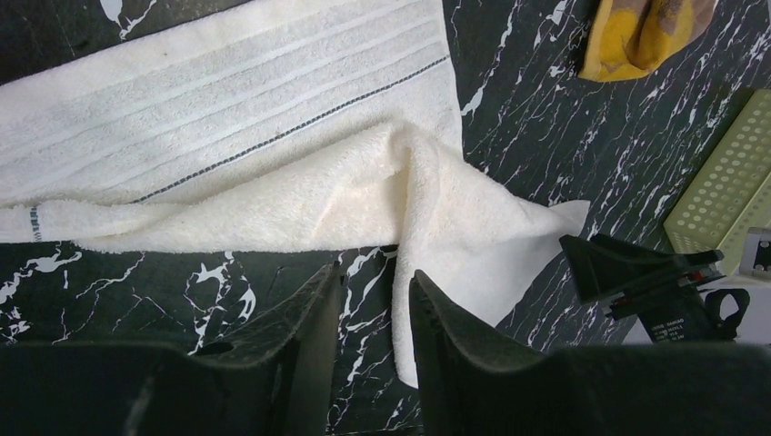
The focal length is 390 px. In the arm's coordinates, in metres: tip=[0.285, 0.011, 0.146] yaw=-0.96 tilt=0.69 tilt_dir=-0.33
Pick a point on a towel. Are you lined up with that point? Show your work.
Towel: pixel (253, 132)
Spot straight below the gripper: (266, 175)
Offset right in the image ≈ -0.002 m
Offset up in the image ≈ 0.025 m
Image right, in the arm's axes = (cos(yaw), sin(yaw)) = (cos(-0.96), sin(-0.96)) = (0.574, -0.819)
Image up, in the arm's axes = (-sin(yaw), cos(yaw)) = (0.819, 0.574)
Move = offset right * image right + offset up * image up = -0.002 * (0.574, -0.819) + 0.025 * (0.819, 0.574) = (0.019, 0.016) m
New position = tip + move = (0.285, 0.011) + (0.019, 0.016) = (0.304, 0.027) m
Length of the move = sqrt(0.019^2 + 0.016^2) = 0.025 m
Lined up (within 0.02 m)? 0.025 >= 0.02, so no
